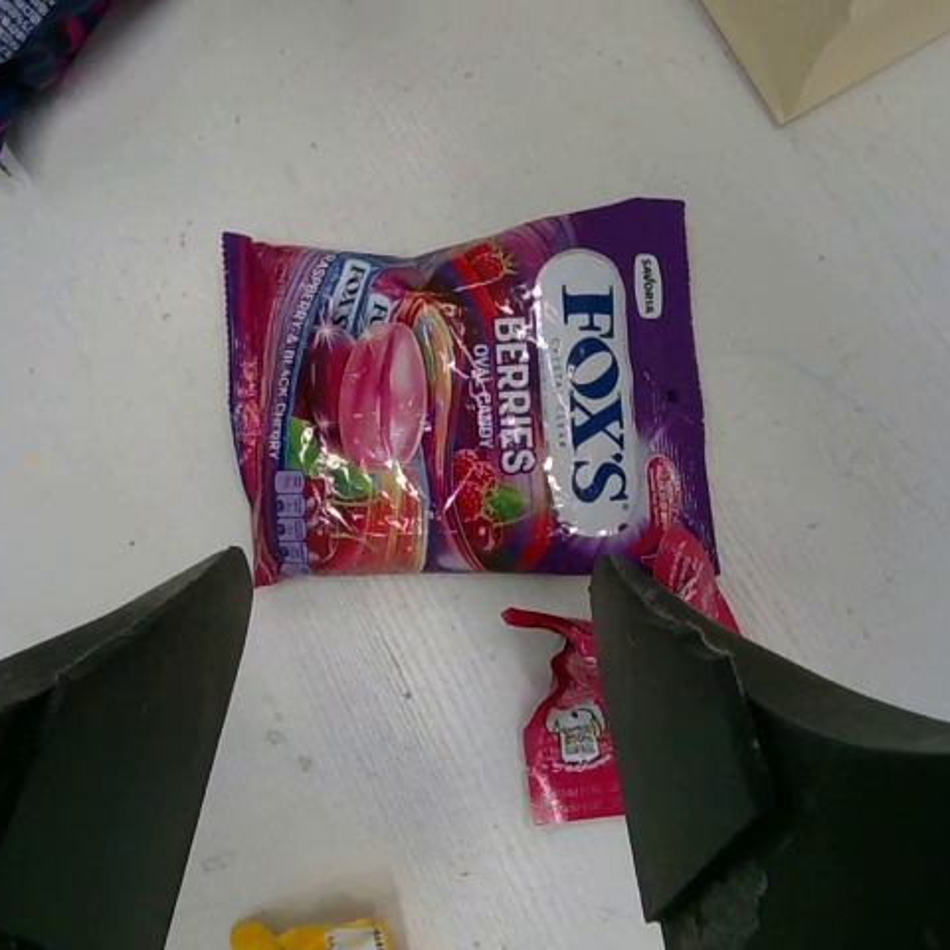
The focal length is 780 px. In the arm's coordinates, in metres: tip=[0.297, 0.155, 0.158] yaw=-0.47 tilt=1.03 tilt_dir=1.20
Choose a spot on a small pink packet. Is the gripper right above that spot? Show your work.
Small pink packet: pixel (572, 766)
Spot straight below the gripper: (492, 584)
Gap right in the picture ≈ 0.029 m
Gap up in the picture ≈ -0.065 m
Picture right, in the arm's axes = (cos(yaw), sin(yaw)) = (cos(-0.47), sin(-0.47)) = (0.892, -0.453)
Picture up, in the arm's axes = (-sin(yaw), cos(yaw)) = (0.453, 0.892)
Move = gap right * picture right + gap up * picture up = 0.029 * (0.892, -0.453) + (-0.065) * (0.453, 0.892) = (-0.004, -0.071) m
Goal = tip + move = (0.297, 0.155) + (-0.004, -0.071) = (0.293, 0.084) m
Distance to move = sqrt((-0.004)^2 + (-0.071)^2) = 0.071 m
Lined up (within 0.02 m)? 0.071 >= 0.02, so no
